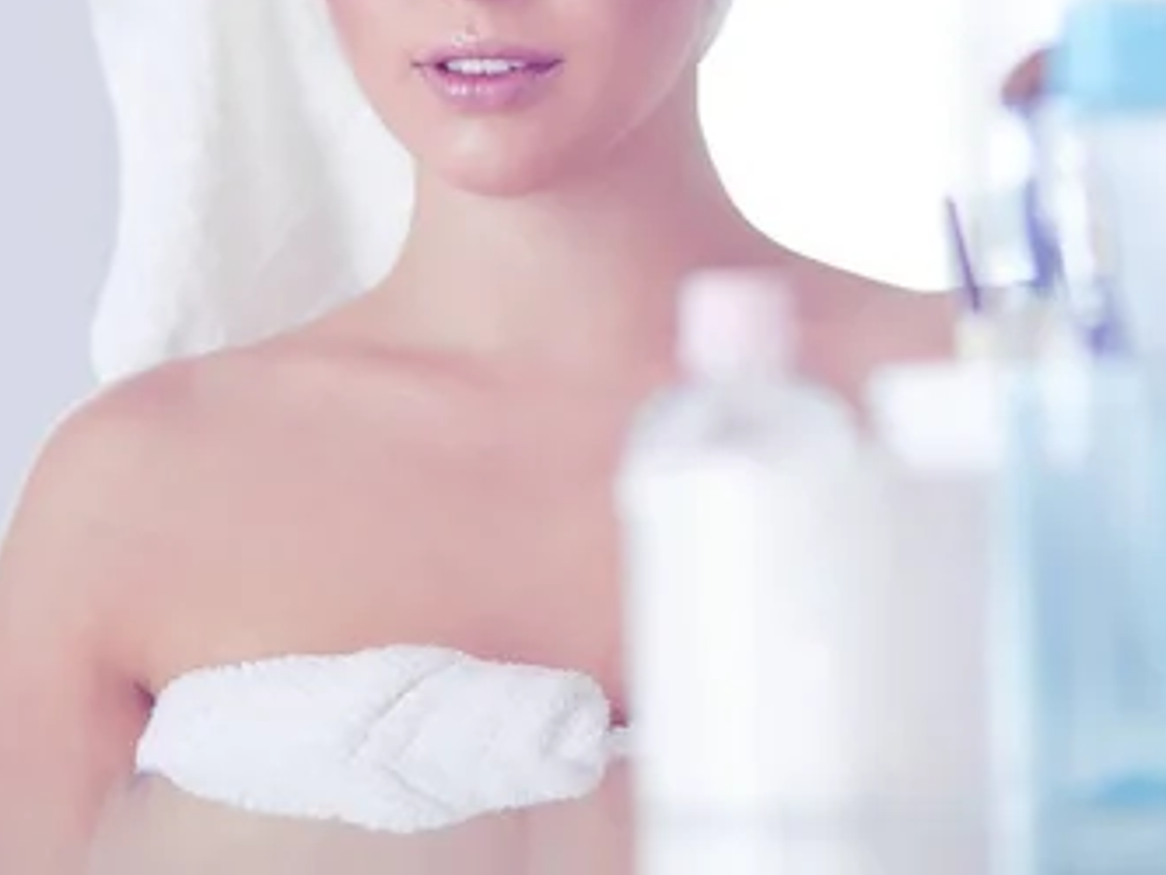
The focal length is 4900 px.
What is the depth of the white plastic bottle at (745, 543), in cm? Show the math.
Endpoints: (745, 272), (745, 814)
Physical size ≈ 12.1 cm
Apparent size = 814 − 272 = 542 px
Depth = focal length × physical size ÷ apparent size = 4900 × 12.1 ÷ 542 = 109.4 cm
